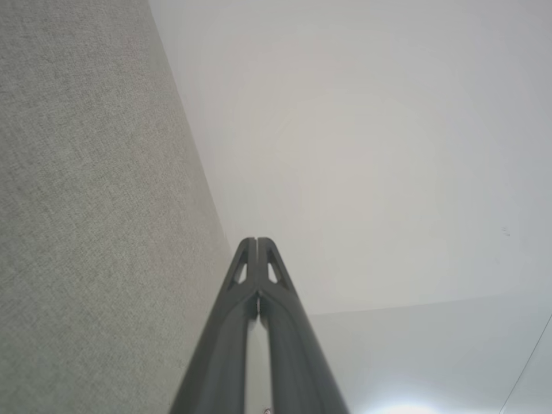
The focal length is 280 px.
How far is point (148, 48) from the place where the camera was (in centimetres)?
29.9

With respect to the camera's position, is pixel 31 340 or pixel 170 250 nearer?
pixel 31 340

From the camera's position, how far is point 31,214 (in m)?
0.141

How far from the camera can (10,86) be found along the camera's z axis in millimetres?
136

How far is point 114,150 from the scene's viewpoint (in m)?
0.207

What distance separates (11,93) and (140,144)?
0.108 meters

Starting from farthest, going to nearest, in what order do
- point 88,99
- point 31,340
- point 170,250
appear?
point 170,250
point 88,99
point 31,340

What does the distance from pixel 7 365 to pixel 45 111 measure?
0.449ft

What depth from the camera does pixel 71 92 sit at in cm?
17.5

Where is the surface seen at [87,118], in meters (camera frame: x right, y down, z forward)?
(-0.132, -0.062, 0.186)

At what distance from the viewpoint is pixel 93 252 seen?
0.177 m

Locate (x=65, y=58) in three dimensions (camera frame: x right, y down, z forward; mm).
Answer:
(-141, -99, 174)

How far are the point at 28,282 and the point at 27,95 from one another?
0.103m

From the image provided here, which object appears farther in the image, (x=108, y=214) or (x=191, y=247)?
(x=191, y=247)

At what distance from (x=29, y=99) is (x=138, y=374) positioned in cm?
19.7

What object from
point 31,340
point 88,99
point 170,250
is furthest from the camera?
point 170,250

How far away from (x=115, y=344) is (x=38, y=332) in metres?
0.057

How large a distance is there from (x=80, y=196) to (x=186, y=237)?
0.136 metres

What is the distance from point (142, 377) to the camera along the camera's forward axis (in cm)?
20.6

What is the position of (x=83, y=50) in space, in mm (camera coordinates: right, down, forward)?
(-141, -114, 192)

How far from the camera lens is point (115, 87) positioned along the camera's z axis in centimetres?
22.3

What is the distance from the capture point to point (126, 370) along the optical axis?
0.192 meters
